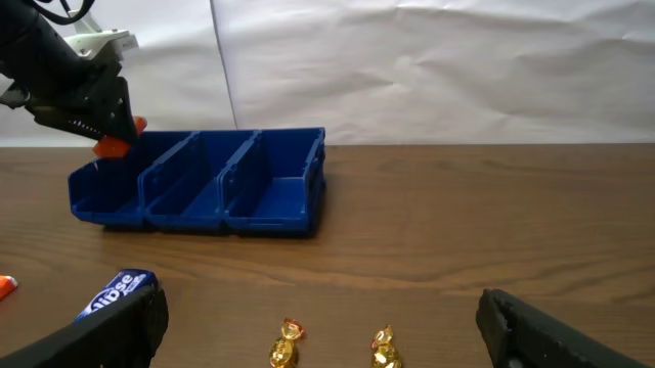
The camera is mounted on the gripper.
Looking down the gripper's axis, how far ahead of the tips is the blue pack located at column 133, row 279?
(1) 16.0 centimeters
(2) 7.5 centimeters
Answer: 1
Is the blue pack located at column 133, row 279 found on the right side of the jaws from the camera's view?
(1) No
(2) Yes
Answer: 1
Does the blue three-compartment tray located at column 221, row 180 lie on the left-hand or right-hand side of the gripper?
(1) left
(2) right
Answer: 1
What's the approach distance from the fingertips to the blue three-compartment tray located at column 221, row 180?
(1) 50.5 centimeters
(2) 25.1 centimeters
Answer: 2
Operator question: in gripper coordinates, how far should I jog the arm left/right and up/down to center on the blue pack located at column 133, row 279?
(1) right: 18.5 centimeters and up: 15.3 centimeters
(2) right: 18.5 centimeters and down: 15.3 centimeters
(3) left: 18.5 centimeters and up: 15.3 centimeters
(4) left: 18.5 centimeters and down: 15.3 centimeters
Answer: 4
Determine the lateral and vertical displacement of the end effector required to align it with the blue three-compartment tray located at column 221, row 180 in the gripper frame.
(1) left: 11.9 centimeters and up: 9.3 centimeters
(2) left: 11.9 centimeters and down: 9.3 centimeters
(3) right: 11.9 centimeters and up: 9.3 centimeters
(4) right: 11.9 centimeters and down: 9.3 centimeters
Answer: 2
